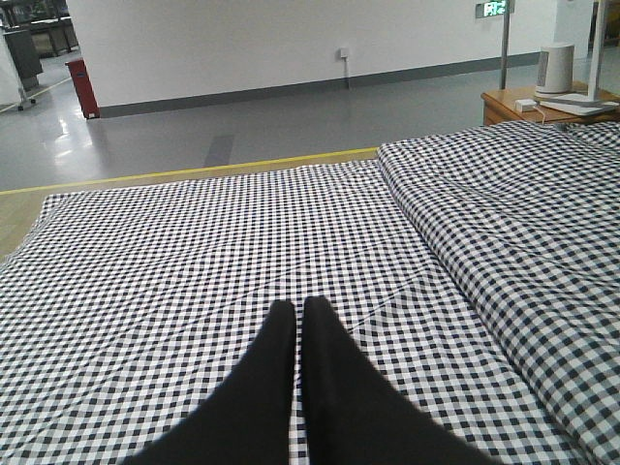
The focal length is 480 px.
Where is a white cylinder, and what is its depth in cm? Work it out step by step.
Location: (554, 65)
Opposite edges: (553, 93), (556, 43)
Size in the image = sqrt((556 - 553)**2 + (93 - 43)**2) = 50 px
True size ~ 18.1 cm
Distance = focal length * true size / size in the image = 480 * 18.1 / 50 = 173.8 cm
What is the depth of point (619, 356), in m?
0.56
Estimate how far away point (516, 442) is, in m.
0.57
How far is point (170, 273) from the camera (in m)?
1.02
